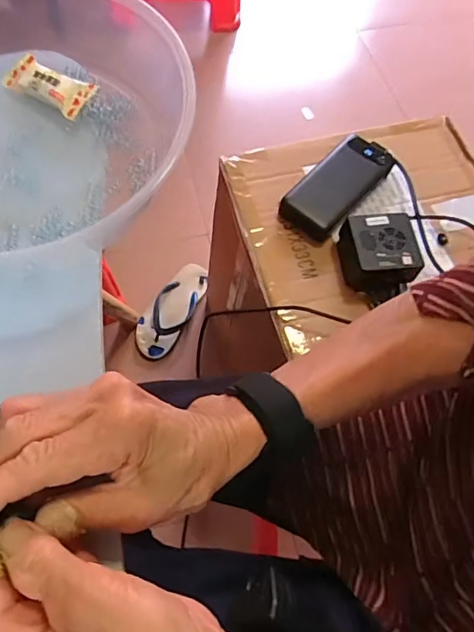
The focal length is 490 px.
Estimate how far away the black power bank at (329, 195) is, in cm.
63.1
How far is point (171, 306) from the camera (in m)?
1.03
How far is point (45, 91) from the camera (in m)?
0.37
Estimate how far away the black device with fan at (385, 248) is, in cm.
56.7
